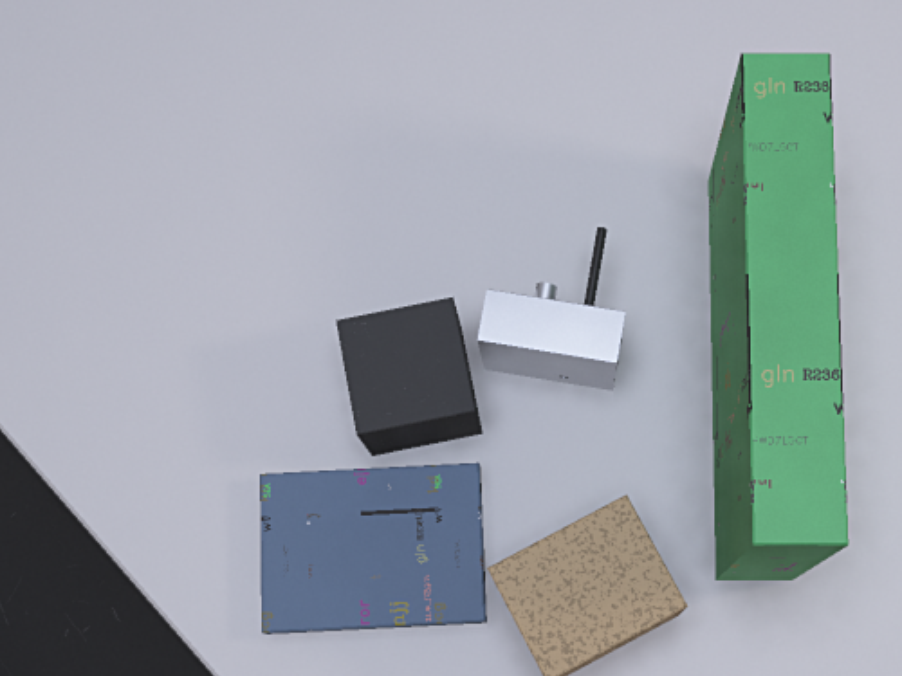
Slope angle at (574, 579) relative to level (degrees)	0
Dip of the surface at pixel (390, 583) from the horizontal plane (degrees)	0
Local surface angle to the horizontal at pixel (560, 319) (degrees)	0
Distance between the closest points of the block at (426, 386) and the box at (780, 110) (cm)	10.6
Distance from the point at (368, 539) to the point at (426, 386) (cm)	7.8
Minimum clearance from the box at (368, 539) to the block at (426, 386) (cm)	0.8
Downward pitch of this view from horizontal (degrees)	74
